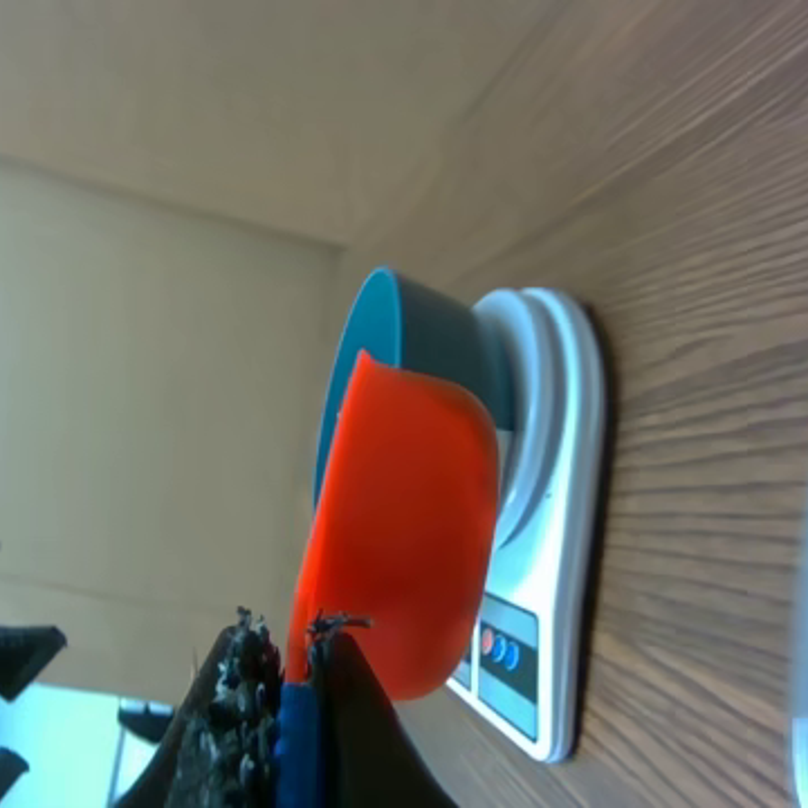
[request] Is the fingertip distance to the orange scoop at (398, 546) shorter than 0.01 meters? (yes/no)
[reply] No.
